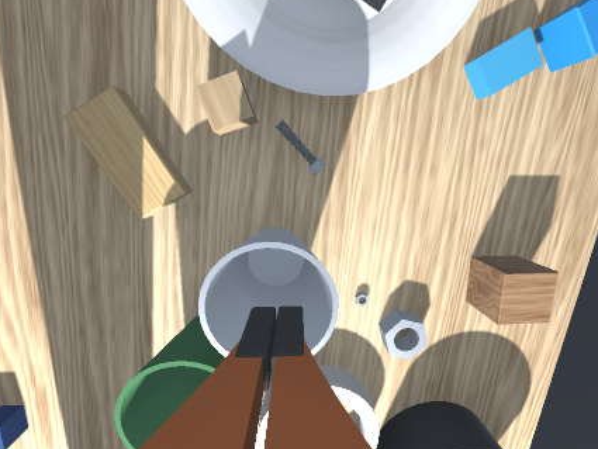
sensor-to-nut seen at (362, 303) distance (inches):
9.1
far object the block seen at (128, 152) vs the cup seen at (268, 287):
cup
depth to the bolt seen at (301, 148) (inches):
7.9
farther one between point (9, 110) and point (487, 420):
point (487, 420)
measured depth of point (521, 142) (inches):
8.4
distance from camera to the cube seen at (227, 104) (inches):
7.0
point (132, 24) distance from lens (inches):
7.5
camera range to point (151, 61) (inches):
7.7
